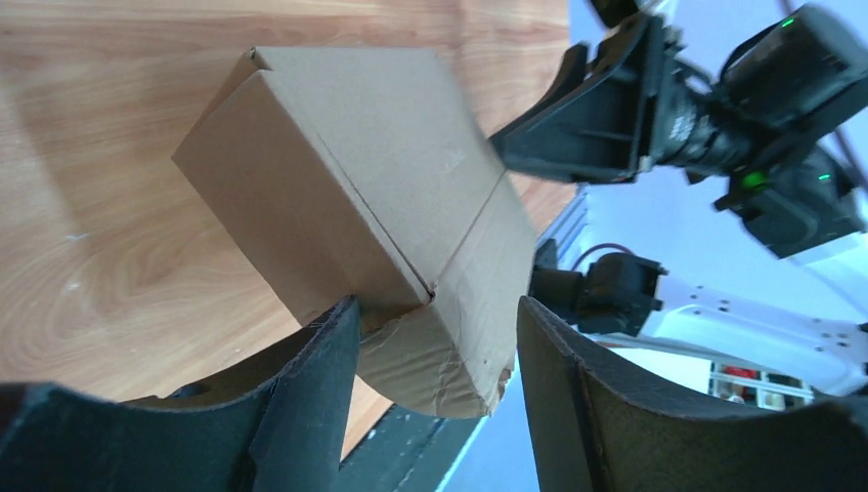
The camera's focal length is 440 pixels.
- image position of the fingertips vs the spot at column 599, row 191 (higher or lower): lower
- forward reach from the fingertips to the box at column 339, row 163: 2 centimeters
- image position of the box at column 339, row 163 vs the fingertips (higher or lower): higher
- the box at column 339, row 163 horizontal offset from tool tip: 3 centimeters to the left
